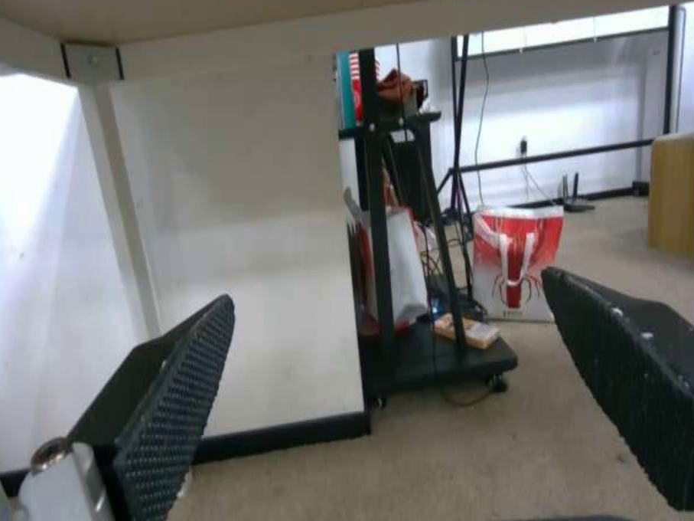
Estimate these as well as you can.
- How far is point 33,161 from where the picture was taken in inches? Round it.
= 31
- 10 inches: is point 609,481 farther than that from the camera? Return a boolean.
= True
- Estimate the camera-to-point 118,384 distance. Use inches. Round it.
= 3
